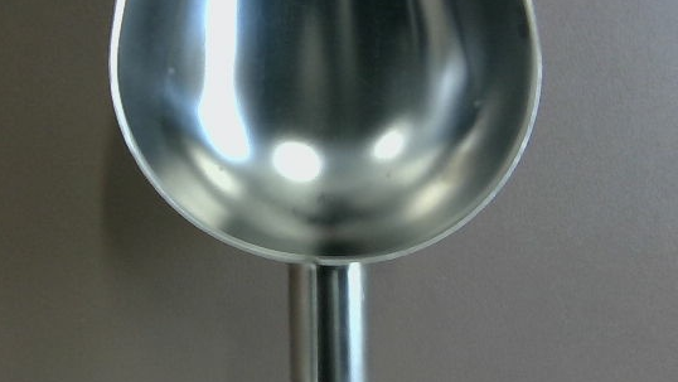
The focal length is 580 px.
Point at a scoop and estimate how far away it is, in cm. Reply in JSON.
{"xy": [327, 56], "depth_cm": 14.6}
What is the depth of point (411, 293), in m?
0.194
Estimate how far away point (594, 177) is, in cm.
19.7
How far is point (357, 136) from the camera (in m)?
0.140
